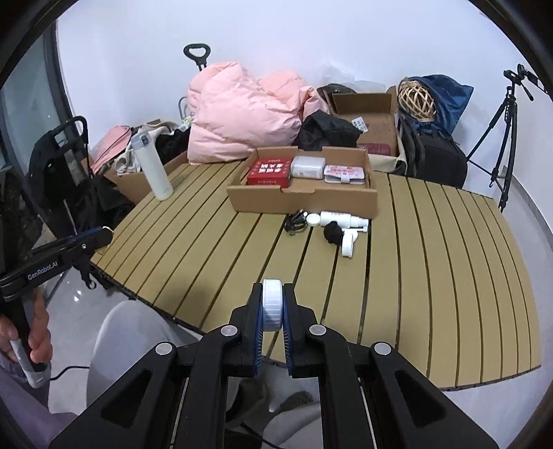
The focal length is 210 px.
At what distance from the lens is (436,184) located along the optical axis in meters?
0.452

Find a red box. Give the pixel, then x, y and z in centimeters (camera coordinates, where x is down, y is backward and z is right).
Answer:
[269,171], at (-15.9, -52.0, -0.6)

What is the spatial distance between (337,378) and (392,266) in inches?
12.69

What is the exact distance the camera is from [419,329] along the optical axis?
0.756 ft

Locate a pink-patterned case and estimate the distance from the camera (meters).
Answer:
(345, 173), 0.486 meters

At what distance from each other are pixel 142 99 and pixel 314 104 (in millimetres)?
1331

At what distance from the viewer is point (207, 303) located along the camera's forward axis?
32.2cm

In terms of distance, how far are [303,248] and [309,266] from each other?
0.134ft

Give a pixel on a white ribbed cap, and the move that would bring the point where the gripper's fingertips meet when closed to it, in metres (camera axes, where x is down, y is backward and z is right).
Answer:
[272, 305], offset (-0.001, 0.027, -0.001)

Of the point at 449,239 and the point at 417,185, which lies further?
the point at 417,185

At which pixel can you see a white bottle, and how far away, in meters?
(340, 218), 0.380 meters

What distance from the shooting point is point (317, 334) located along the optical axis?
0.072 m

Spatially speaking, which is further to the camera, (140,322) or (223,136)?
(223,136)

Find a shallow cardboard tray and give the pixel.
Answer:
(300, 200)

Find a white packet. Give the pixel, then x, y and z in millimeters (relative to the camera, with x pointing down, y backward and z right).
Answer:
[308,166], at (-166, -502, 89)

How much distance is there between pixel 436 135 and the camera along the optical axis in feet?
1.946

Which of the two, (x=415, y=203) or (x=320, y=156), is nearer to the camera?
(x=415, y=203)

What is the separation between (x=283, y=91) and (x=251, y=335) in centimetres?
94.2

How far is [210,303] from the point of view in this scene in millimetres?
322

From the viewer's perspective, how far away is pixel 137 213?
56.4 cm

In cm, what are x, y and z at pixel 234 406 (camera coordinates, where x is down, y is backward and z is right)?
(44.0, -40.4, -9.6)

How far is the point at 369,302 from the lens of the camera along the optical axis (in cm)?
28.1

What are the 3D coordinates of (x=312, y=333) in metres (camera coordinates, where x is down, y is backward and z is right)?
(0.037, -0.073, 0.015)
